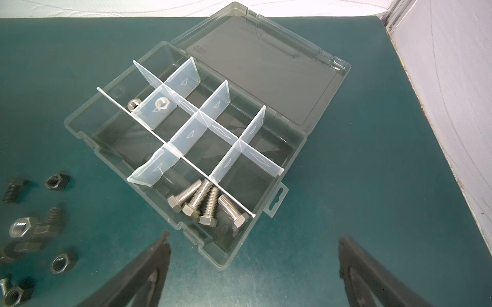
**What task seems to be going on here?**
Nuts and bolts are being sorted into the compartments of a plastic box.

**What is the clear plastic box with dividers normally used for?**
Storing and sorting small parts

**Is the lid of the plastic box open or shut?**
Open

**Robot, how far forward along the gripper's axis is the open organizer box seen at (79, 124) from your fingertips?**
Looking down the gripper's axis, the fingertips are behind the open organizer box seen at (79, 124) by 193 millimetres.

